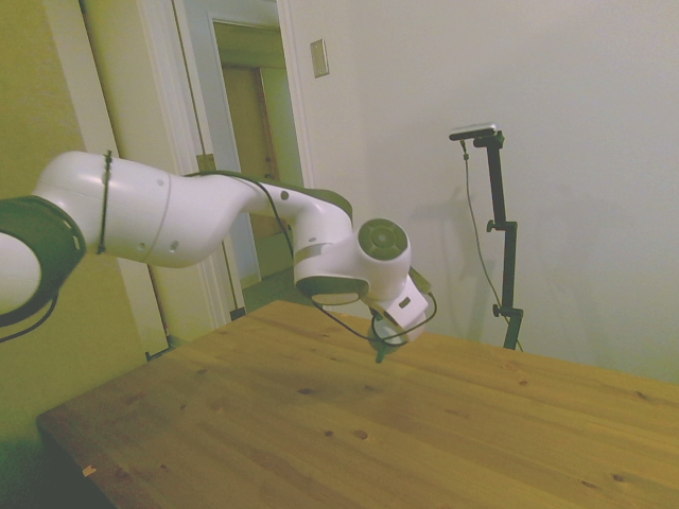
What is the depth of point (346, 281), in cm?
59.7
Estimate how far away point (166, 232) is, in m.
0.451
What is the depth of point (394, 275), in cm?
59.6
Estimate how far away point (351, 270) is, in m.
0.590
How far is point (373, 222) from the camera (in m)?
0.589
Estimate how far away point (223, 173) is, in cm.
54.8
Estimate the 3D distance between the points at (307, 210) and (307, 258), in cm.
7.7
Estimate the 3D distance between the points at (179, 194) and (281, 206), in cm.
18.1
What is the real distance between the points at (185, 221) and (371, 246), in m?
0.243
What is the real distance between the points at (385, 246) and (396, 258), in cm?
2.1
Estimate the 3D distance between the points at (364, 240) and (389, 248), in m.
0.037
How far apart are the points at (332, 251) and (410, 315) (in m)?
0.184
